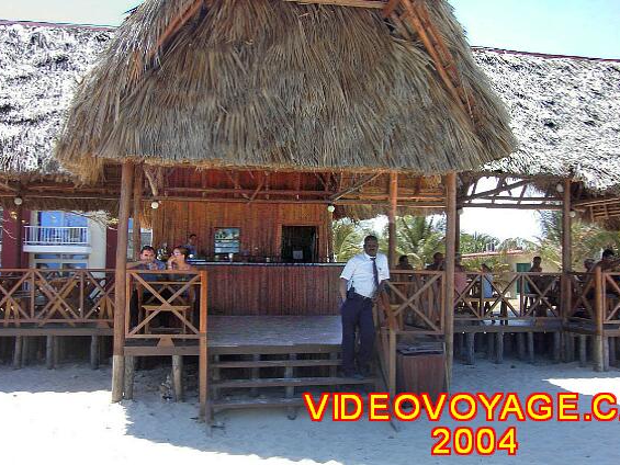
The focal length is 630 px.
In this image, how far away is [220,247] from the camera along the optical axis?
1203 cm

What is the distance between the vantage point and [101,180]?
11.2 meters

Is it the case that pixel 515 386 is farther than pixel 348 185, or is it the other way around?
pixel 348 185

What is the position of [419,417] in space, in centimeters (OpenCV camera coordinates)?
(124, 208, 703)

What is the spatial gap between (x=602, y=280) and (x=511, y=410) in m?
3.41

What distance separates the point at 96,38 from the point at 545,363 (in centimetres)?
1040

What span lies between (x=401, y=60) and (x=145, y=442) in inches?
201

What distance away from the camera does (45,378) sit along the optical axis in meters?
8.80

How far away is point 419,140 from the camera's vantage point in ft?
24.0

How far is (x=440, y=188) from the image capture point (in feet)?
29.9

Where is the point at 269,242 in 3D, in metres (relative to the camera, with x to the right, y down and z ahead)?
(-0.78, 0.20, 12.10)

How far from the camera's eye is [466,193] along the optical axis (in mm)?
12229

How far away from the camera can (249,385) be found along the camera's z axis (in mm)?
7077

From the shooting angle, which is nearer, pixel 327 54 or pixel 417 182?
pixel 327 54

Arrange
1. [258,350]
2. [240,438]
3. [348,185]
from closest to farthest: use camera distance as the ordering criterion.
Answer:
[240,438]
[258,350]
[348,185]

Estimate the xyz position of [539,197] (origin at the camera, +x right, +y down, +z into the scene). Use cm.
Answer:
(434, -65, 1176)

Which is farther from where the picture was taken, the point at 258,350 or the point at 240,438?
the point at 258,350

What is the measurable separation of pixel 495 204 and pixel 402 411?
6.09 meters

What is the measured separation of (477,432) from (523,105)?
7.04 m

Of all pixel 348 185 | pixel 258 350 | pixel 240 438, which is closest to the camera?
pixel 240 438

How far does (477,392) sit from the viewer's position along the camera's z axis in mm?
8109

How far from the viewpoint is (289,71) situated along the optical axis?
7262 millimetres

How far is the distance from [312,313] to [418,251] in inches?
430
